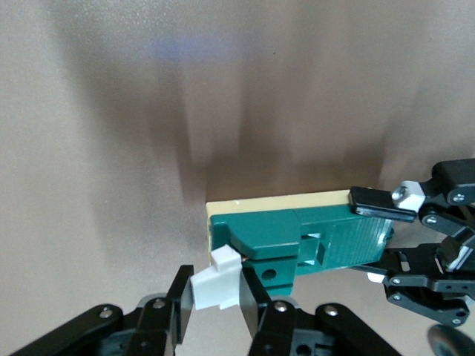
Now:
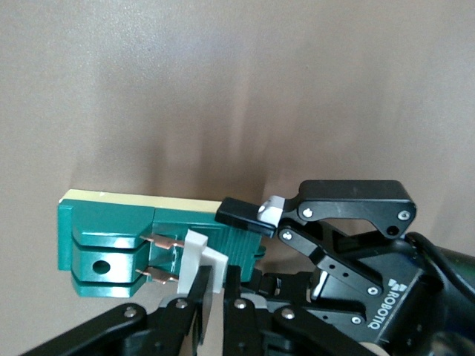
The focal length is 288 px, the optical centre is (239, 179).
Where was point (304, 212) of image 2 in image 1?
[454, 198]
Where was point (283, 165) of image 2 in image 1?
[401, 145]
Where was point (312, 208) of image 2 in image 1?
[465, 193]
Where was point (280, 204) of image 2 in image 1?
[418, 190]
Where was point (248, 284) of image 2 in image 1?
[376, 263]
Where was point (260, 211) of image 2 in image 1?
[397, 199]
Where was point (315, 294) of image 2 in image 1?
[451, 267]
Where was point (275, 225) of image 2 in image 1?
[416, 210]
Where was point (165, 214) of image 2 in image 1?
[306, 214]
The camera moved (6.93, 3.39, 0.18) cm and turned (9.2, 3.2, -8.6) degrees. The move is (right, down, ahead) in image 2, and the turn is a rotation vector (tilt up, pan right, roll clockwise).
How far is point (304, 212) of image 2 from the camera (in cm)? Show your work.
In image 1: (454, 198)
Lens distortion: small
Without the rotation = (454, 198) rotated by (-9.2, -3.2, 8.6) degrees = (428, 274)
Parallax in x = 428 - 304 = 124 px
Pixels from centre = 428 - 239 = 189 px
Depth = (focal length * move right - pixels from centre * move ahead) / parallax = (288 * 6.93 - 189 * 0.18) / 124 = (1995.84 - 34.02) / 124 = 1961.82 / 124 = 15.8 cm
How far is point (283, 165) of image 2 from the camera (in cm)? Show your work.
In image 1: (401, 145)
Lens distortion: small
Without the rotation = (401, 145) rotated by (-9.2, -3.2, 8.6) degrees = (380, 214)
Parallax in x = 380 - 283 = 97 px
Pixels from centre = 380 - 239 = 141 px
Depth = (focal length * move right - pixels from centre * move ahead) / parallax = (288 * 6.93 - 141 * 0.18) / 97 = (1995.84 - 25.38) / 97 = 1970.46 / 97 = 20.3 cm
